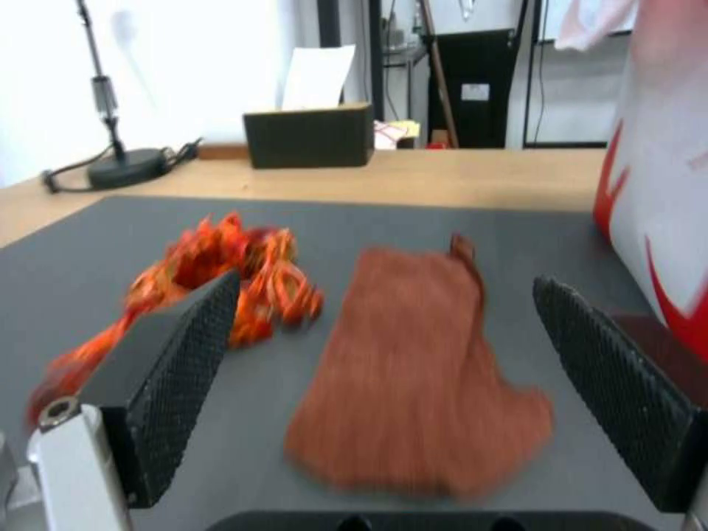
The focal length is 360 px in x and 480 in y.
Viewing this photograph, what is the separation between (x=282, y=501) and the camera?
0.644 feet

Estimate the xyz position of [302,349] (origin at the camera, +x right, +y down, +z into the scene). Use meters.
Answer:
(-0.044, 0.048, 0.289)

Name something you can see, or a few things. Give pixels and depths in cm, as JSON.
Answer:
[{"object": "black tissue box", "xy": [307, 136], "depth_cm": 66.8}, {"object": "rust-brown towel", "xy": [417, 368], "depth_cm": 21.9}]

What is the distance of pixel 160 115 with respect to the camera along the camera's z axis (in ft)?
2.799

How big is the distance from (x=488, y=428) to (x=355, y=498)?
0.078 m

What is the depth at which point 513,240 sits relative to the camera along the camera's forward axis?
407 mm

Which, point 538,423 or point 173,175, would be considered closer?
point 538,423

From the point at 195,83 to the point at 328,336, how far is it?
0.695 m

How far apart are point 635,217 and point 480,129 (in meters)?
2.494

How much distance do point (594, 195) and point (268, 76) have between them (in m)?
0.623

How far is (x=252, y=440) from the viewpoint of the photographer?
227 mm

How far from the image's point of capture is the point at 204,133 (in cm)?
82.4

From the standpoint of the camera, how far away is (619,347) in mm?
85

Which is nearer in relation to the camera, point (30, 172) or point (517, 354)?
point (517, 354)

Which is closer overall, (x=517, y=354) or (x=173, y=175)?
(x=517, y=354)

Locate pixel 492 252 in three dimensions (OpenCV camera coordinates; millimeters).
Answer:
(147, -14, 390)

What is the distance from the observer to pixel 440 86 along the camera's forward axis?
241.5cm

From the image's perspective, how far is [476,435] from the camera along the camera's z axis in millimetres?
192
